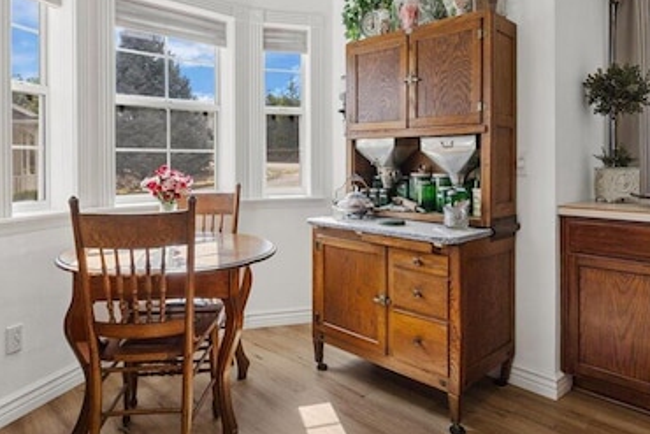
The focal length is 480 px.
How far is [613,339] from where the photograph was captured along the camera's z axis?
92.5 inches

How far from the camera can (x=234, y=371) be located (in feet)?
9.68

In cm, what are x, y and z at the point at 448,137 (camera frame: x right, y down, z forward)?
(68, -44, 256)

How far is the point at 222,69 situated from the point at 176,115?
48 centimetres

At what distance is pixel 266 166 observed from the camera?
3660 millimetres

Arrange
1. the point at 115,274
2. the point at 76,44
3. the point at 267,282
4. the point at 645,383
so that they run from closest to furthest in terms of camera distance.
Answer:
1. the point at 115,274
2. the point at 645,383
3. the point at 76,44
4. the point at 267,282

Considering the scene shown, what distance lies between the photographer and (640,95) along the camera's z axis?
245 cm

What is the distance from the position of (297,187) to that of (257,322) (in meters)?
1.05

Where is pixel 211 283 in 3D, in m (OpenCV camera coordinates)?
(-0.47, 0.27, 2.12)

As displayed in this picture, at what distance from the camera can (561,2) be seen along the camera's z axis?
2.37 metres

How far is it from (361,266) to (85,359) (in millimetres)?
1320

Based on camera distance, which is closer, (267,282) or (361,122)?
(361,122)

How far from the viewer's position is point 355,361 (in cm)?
308

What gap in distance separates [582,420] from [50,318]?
2.70m

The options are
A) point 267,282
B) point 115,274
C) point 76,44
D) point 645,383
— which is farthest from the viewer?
point 267,282

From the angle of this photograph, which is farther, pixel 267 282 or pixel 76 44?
pixel 267 282

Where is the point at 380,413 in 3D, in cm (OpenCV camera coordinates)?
(28, 94, 245)

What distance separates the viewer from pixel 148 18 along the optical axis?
3.08m

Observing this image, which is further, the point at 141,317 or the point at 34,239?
the point at 34,239

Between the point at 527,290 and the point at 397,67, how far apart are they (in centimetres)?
145

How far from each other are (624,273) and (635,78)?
3.49ft

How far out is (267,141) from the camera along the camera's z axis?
3678mm

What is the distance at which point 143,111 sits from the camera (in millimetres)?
3226
